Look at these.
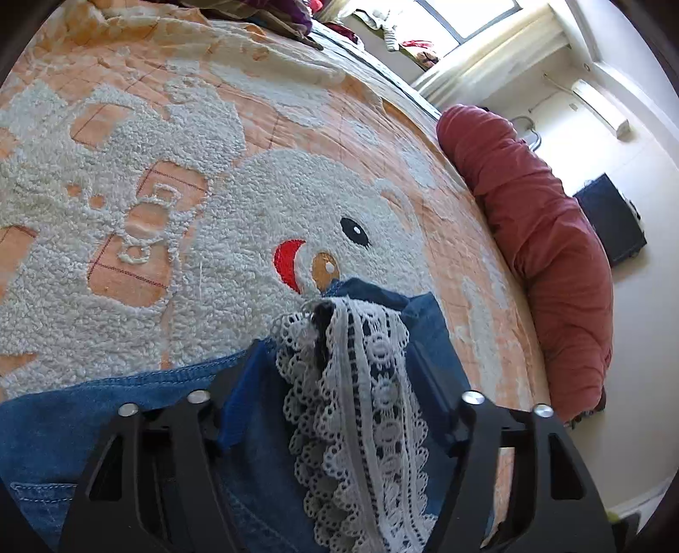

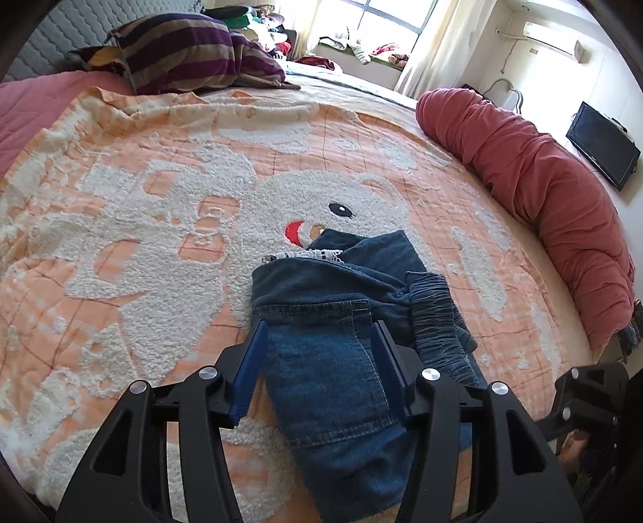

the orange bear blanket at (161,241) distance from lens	0.211 m
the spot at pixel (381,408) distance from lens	0.124 m
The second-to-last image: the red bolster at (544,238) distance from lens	0.508 m
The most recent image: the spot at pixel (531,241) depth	0.501 m
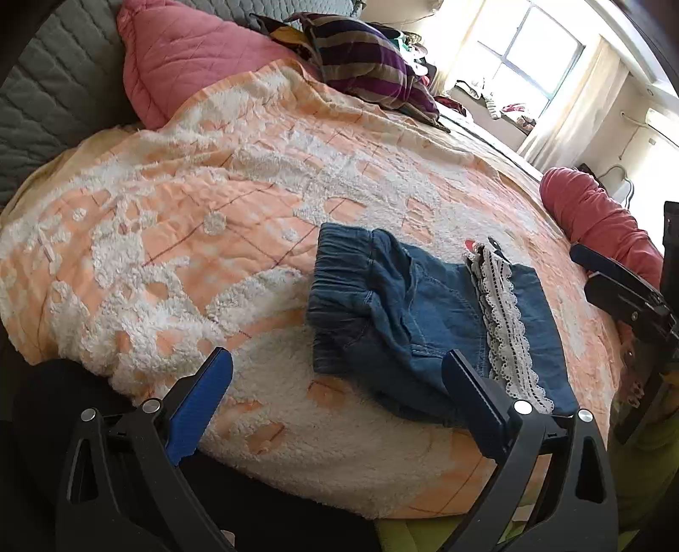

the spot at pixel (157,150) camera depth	0.243 m
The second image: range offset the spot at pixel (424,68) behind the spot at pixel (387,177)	1.509 m
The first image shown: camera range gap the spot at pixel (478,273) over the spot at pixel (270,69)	0.139 m
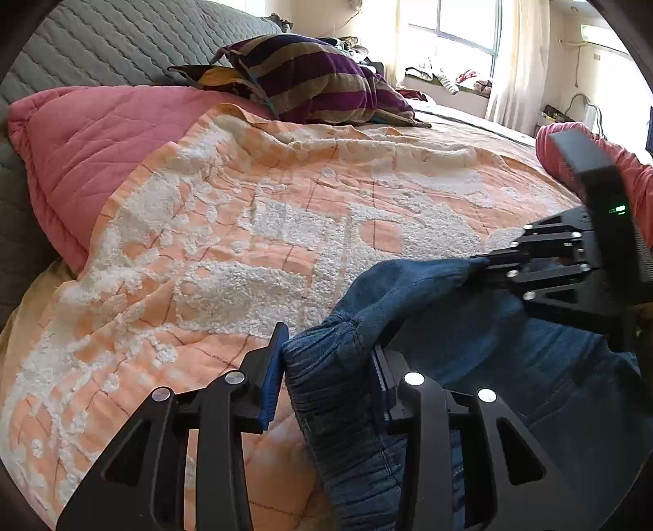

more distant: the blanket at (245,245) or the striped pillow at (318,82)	the striped pillow
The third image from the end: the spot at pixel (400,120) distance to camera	0.768 m
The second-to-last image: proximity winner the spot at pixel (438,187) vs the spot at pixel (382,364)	the spot at pixel (382,364)
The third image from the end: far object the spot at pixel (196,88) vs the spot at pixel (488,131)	the spot at pixel (488,131)
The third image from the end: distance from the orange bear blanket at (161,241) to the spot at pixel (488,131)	0.809 m
